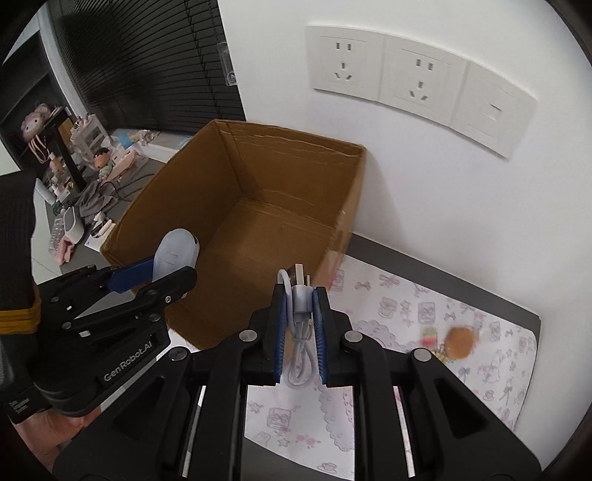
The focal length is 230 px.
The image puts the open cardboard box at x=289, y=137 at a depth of 32.6 centimetres.
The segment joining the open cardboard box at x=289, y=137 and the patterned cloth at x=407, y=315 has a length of 36.8 centimetres.
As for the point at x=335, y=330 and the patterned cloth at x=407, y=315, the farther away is the patterned cloth at x=407, y=315.
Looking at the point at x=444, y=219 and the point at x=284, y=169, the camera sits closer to the point at x=444, y=219.
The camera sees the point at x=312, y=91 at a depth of 24.9 centimetres.
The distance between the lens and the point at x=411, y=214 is 33.7 centimetres.
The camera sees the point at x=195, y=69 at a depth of 33.3 centimetres.
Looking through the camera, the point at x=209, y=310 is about 39.0 centimetres away.
